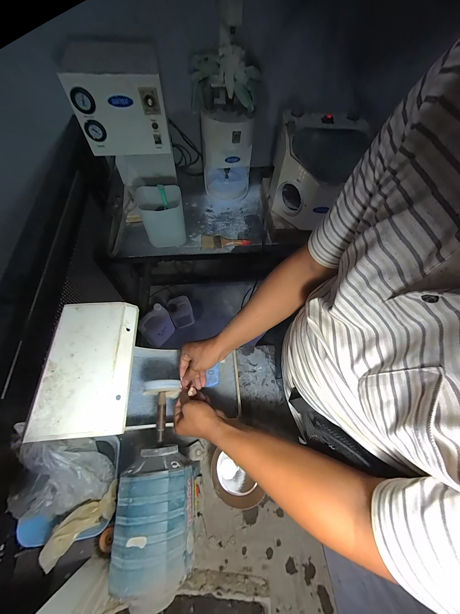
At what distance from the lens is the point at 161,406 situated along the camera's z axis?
1.544 feet

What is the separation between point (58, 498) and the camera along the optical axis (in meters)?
0.460

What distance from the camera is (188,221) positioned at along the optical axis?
931mm

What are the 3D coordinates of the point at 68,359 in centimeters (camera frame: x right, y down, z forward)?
(-22.9, 7.4, 30.8)

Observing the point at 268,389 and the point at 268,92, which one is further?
the point at 268,92

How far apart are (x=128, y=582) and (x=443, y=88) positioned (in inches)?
26.63

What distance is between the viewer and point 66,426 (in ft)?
0.886

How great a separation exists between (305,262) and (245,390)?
39.5cm

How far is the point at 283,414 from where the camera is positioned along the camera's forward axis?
591 millimetres

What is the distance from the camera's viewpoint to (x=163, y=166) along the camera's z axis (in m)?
0.852

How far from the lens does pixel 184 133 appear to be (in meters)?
1.004

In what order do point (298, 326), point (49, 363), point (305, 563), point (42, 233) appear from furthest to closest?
point (42, 233) > point (305, 563) > point (298, 326) > point (49, 363)

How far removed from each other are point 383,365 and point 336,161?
70.5 cm

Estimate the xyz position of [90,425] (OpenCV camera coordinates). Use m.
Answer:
(-0.176, 0.149, 0.273)

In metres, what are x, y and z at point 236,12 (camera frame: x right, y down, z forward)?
(0.017, -0.824, 0.608)

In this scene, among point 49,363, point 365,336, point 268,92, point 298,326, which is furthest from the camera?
point 268,92

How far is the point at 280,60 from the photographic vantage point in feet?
2.392

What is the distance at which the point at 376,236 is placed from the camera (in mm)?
233

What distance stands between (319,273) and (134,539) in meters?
0.527

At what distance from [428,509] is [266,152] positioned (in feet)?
3.989

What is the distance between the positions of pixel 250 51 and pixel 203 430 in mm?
1063

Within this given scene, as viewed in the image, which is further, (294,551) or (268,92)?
(268,92)

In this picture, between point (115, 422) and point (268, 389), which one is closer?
point (115, 422)
